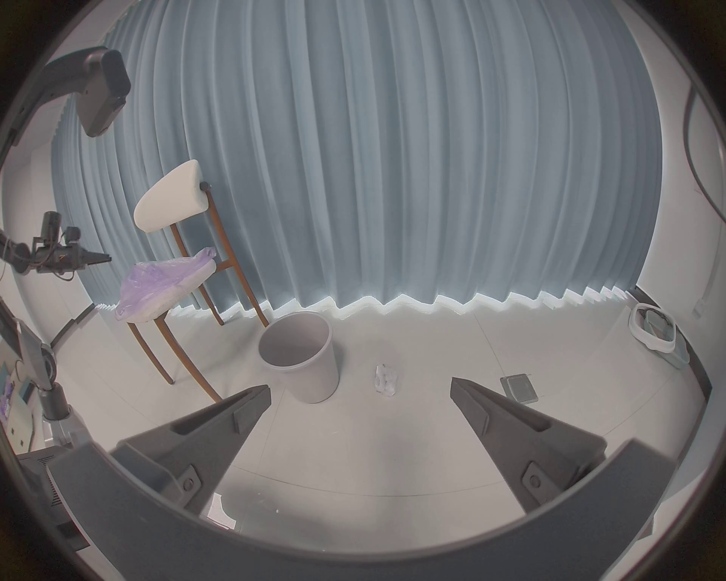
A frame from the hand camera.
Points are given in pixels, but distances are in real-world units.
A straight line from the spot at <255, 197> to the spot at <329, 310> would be 61.8 centimeters long.
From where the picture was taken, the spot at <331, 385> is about 57.4 centimeters away.
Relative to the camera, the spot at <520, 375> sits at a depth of 56.9 centimeters.
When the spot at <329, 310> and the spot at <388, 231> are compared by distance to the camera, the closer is the spot at <388, 231>.
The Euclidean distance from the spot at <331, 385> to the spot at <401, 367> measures 25.8 centimeters.
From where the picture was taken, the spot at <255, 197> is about 72.2 centimeters away.
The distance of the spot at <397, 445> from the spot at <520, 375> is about 51.9 centimeters.
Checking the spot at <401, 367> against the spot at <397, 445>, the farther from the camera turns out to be the spot at <401, 367>.
